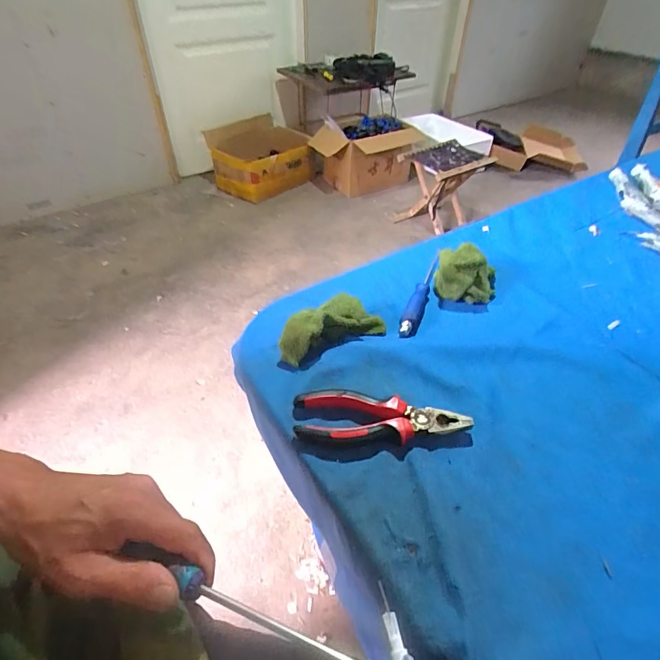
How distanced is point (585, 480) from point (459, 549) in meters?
0.132

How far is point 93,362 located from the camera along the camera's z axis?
51.20 inches

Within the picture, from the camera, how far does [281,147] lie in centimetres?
208.0

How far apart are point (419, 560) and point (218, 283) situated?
4.740 feet

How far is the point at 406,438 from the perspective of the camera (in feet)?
1.244

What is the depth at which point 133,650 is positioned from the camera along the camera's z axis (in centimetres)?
29.9

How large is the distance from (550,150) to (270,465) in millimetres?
2275

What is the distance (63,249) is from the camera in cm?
176.9

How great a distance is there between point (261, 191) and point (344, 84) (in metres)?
0.686

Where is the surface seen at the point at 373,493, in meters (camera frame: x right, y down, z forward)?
(0.036, 0.136, 0.351)

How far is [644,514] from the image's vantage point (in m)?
0.338

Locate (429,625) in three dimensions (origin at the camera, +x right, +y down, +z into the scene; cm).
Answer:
(6.6, 19.8, 28.4)

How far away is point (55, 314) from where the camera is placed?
4.815 feet

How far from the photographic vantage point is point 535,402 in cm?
42.0

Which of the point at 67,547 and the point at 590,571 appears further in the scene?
the point at 590,571

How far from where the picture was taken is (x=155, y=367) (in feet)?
4.328

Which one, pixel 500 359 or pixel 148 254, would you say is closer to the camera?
pixel 500 359

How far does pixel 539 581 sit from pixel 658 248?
1.792ft

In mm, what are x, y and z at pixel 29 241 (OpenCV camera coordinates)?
(-1260, -373, 1779)

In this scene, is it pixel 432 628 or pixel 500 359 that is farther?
pixel 500 359

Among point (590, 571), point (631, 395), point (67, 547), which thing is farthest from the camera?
point (631, 395)

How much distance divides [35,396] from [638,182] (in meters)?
1.539

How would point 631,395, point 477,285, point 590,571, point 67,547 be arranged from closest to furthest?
point 67,547, point 590,571, point 631,395, point 477,285
